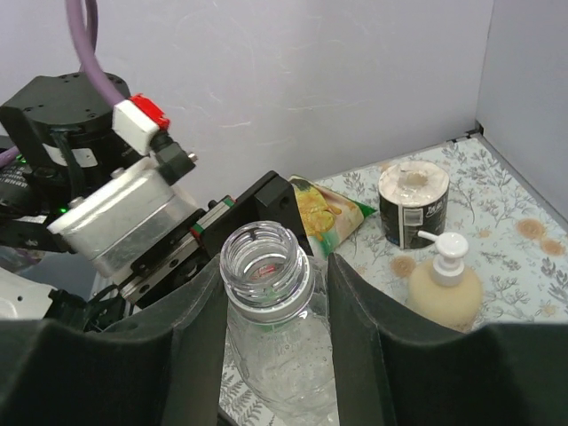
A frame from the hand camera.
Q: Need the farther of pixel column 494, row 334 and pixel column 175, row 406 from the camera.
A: pixel column 175, row 406
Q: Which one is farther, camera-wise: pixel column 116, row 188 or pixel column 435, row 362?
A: pixel column 116, row 188
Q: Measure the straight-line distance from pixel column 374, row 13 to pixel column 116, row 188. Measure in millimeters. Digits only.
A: 567
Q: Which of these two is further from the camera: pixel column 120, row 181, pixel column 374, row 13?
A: pixel column 374, row 13
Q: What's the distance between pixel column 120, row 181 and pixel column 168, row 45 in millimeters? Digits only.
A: 490
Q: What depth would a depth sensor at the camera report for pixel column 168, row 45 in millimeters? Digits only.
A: 541
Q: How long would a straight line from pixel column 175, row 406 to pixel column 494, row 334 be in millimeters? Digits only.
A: 63
